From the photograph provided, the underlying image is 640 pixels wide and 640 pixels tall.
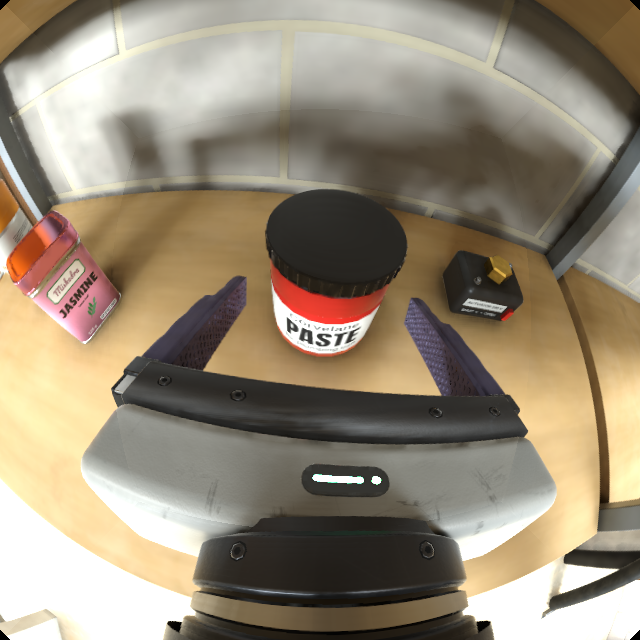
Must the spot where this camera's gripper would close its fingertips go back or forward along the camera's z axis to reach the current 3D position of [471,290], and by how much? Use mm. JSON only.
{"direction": "forward", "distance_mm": 27}

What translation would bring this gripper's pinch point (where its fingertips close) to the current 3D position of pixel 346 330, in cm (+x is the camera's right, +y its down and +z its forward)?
(1.3, 2.3, -1.3)

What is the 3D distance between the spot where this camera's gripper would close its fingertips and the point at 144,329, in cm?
18.8

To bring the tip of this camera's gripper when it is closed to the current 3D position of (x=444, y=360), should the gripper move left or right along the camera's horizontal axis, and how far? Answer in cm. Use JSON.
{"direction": "right", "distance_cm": 6.2}

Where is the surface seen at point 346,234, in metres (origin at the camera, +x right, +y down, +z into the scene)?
(0.017, -0.053, 0.161)

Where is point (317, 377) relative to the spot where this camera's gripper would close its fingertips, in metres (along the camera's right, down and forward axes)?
(-0.009, 0.065, 0.020)

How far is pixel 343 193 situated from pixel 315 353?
0.133m

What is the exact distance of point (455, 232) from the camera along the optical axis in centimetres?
35.1

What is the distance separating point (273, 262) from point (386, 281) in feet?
0.225

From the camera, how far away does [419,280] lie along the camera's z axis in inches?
11.58

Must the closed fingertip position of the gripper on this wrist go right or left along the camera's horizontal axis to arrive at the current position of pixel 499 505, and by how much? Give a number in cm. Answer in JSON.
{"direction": "right", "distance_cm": 3.6}

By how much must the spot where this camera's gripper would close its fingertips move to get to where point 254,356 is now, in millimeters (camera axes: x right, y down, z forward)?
(-64, 48, 24)

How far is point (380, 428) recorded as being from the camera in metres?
0.066

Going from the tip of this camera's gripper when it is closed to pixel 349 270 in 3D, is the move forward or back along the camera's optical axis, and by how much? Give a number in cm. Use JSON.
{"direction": "back", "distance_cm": 6.1}

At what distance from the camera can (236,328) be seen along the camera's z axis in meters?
0.244

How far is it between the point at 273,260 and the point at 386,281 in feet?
0.225

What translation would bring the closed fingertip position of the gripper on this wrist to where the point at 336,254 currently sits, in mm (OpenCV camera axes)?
(3, -22, -56)

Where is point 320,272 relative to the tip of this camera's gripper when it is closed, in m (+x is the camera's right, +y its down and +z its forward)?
(-0.006, -0.010, -0.064)

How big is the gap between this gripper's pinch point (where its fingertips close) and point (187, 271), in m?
0.171

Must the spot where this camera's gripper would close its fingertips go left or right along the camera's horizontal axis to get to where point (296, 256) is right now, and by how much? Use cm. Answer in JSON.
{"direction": "left", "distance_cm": 2.0}
